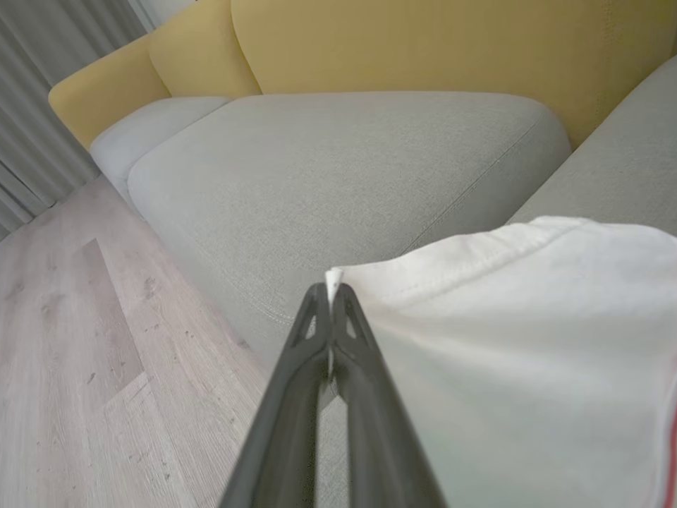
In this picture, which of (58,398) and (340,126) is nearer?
(340,126)

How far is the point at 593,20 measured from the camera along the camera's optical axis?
47.6 cm

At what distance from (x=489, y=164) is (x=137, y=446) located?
2.882ft

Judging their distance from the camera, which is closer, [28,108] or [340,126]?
[340,126]

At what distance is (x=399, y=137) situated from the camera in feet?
1.748

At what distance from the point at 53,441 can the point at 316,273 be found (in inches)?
36.81

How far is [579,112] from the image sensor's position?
0.558 metres

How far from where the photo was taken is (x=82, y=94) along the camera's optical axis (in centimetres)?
190.2

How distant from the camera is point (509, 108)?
525 mm

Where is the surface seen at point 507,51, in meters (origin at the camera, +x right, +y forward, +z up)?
(0.277, 0.573, 0.333)

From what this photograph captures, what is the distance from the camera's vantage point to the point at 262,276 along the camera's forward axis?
433mm

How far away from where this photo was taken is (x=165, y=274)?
3.972 feet

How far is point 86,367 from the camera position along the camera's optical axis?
0.979 m

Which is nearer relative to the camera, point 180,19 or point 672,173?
point 672,173

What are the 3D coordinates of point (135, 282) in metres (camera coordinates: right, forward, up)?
(-0.759, 1.250, -0.106)

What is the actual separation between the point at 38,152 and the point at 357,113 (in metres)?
2.976

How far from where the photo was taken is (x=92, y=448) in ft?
2.467

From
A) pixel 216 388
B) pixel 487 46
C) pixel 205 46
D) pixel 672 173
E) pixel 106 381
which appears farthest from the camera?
pixel 205 46

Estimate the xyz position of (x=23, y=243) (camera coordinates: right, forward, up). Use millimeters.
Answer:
(-2094, 2167, 71)

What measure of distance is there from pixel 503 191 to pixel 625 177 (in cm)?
15.2

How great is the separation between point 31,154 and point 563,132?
3332mm

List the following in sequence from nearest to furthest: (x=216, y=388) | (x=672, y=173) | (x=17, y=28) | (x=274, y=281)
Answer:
(x=672, y=173)
(x=274, y=281)
(x=216, y=388)
(x=17, y=28)

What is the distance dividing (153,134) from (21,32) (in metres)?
2.062
